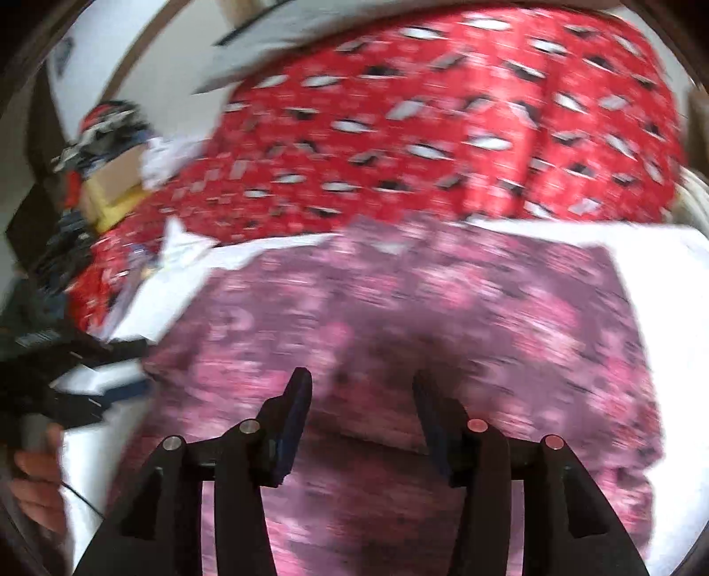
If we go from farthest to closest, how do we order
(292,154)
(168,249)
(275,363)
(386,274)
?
1. (168,249)
2. (292,154)
3. (386,274)
4. (275,363)

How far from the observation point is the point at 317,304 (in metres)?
0.238

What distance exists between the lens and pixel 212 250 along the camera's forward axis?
1.732 feet

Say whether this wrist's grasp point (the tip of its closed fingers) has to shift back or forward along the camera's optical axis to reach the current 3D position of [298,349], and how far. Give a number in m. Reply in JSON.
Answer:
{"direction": "forward", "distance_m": 0.075}

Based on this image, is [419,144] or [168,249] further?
[168,249]

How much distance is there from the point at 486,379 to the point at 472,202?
27.3 centimetres

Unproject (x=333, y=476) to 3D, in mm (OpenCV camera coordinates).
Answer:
(-14, 100, 132)

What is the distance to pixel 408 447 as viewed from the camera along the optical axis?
5.23 inches

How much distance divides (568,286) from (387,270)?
0.507ft

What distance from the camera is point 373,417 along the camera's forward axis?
14.8cm

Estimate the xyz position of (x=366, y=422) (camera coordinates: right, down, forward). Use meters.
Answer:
(0.005, 0.071, 0.147)

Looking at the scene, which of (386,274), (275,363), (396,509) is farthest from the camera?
(386,274)

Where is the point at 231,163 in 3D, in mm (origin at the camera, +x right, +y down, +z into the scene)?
(-219, -239, 392)

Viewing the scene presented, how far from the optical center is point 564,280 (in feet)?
0.517

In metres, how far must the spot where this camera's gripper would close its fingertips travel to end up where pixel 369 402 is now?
0.037

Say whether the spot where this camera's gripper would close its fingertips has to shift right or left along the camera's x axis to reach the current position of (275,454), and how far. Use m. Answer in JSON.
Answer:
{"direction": "left", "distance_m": 0.025}

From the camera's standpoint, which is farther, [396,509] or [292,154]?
[292,154]

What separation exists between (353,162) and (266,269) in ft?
0.617

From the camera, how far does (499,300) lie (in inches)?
6.92

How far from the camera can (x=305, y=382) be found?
0.108 m

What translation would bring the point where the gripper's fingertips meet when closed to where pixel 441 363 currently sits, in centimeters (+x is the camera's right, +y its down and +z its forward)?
(5.2, 0.3, 3.4)

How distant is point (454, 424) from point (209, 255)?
0.572 metres

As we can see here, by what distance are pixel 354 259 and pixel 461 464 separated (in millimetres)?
230

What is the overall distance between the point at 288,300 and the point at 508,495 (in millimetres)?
237

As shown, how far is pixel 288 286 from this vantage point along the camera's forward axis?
0.271 m

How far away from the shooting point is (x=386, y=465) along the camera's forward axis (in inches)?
5.14

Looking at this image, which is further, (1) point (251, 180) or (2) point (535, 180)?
(1) point (251, 180)
